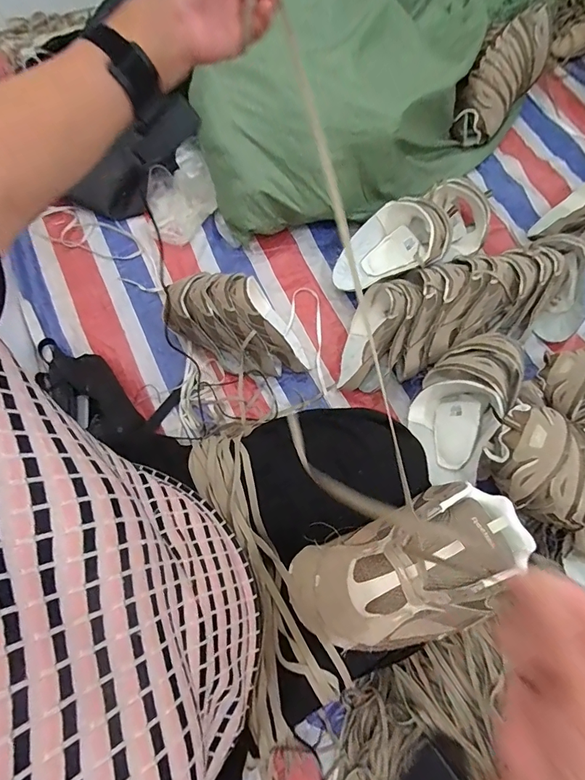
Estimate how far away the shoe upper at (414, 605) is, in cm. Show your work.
Opposite edges: (302, 622), (518, 518)
Real size ≈ 24.3 cm
Size in pixels = √((518 - 302)² + (622 - 518)²) = 240 px
Focal length ≈ 410 px
Depth = focal length × real size / size in pixels = 410 × 24.3 / 240 = 41.5 cm
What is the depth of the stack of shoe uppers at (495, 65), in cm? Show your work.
Opposite edges: (543, 0), (461, 146)
Real size ≈ 41.1 cm
Size in pixels = √((543 - 461)² + (146 - 0)²) = 167 px
Depth = focal length × real size / size in pixels = 410 × 41.1 / 167 = 100.9 cm
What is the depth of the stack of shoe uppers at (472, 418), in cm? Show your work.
Opposite edges: (504, 336), (432, 484)
Real size ≈ 30.5 cm
Size in pixels = √((504 - 432)² + (484 - 336)²) = 165 px
Depth = focal length × real size / size in pixels = 410 × 30.5 / 165 = 75.8 cm
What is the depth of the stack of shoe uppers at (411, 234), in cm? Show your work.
Opposite edges: (334, 266), (490, 215)
Real size ≈ 35.9 cm
Size in pixels = √((490 - 334)² + (266 - 215)²) = 164 px
Depth = focal length × real size / size in pixels = 410 × 35.9 / 164 = 89.8 cm
